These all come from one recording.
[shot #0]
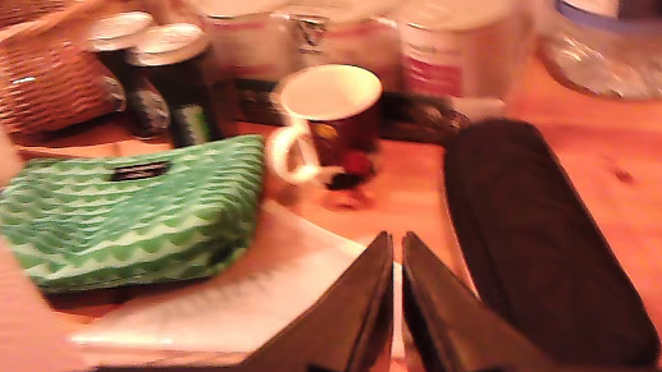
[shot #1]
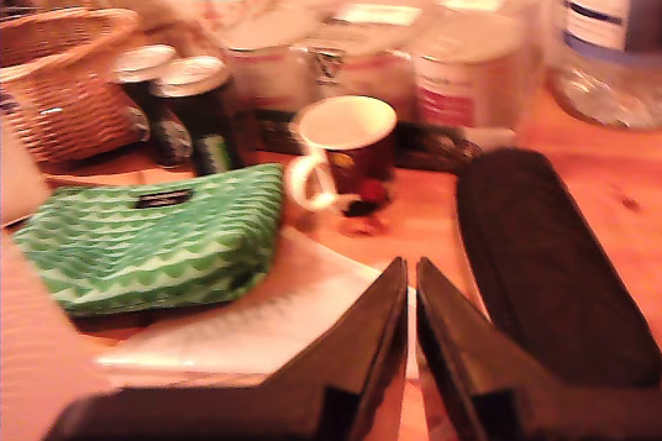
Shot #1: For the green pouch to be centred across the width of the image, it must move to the right.
